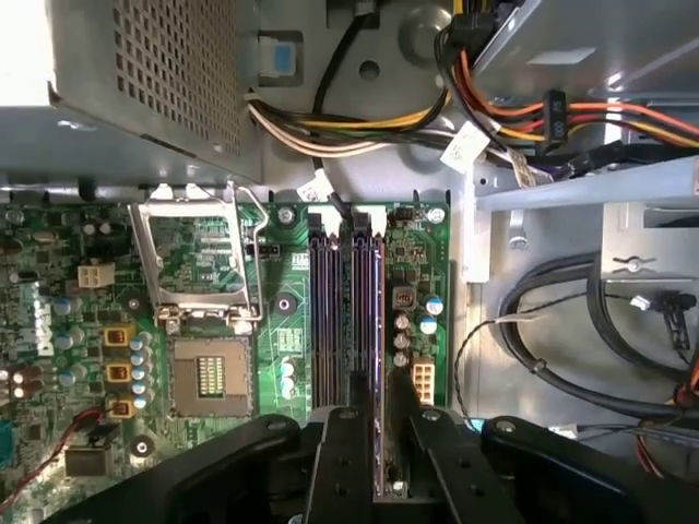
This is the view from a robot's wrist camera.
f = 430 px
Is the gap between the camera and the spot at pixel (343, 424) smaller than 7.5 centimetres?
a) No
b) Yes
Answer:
a
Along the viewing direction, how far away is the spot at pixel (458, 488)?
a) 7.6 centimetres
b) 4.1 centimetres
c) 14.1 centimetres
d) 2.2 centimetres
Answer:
a
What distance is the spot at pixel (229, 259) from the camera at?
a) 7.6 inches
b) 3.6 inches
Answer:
a
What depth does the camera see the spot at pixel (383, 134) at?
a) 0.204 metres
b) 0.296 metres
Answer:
a
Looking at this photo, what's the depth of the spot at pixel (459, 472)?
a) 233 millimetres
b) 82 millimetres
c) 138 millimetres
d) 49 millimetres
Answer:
b
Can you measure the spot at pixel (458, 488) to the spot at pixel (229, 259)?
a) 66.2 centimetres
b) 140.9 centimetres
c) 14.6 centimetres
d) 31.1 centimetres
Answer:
c
